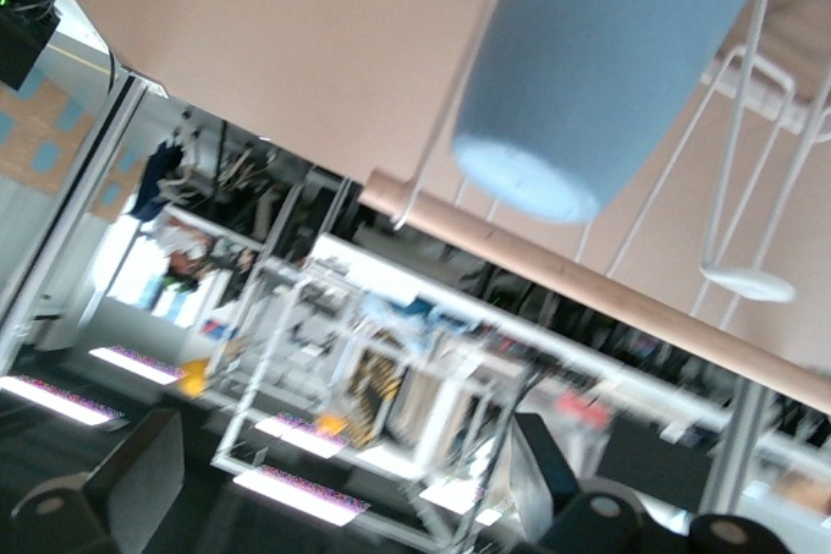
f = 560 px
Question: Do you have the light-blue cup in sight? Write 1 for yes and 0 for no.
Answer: 1

